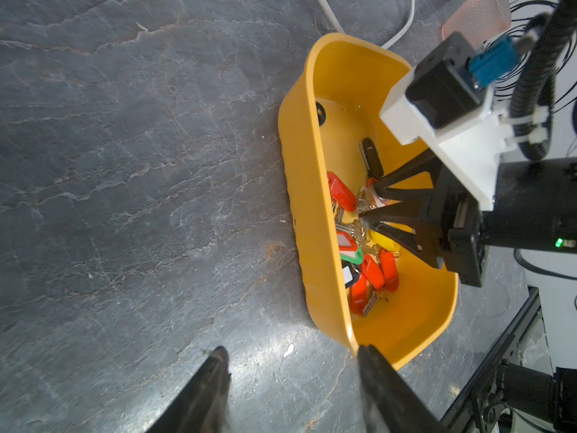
What's the depth of the keys at pixel [362, 262] in this frame, in cm?
The picture puts the keys at pixel [362, 262] at a depth of 25.1 centimeters.
The point at [334, 257] — depth, in cm?
The z-distance from the camera to the point at [334, 257] is 16.3 centimeters.
The point at [244, 284] farther than the point at [144, 362] by, in cm?
Measured from the camera, the point at [244, 284] sits behind the point at [144, 362] by 3.9 centimeters.
I want the one farther from the camera, the point at [201, 186] or the point at [20, 232].
Between the point at [201, 186] and the point at [20, 232], the greater distance from the camera belongs to the point at [201, 186].
Of the two, the point at [510, 223] and the point at [295, 40], which is closest to the camera?
Between the point at [510, 223] and the point at [295, 40], the one that comes first in depth is the point at [510, 223].
Not the pixel distance, the real one: how far is the keys at pixel [362, 262] from the point at [295, 40], in cm?
Taking depth into account, the keys at pixel [362, 262] and the point at [295, 40] are 22.1 centimeters apart.
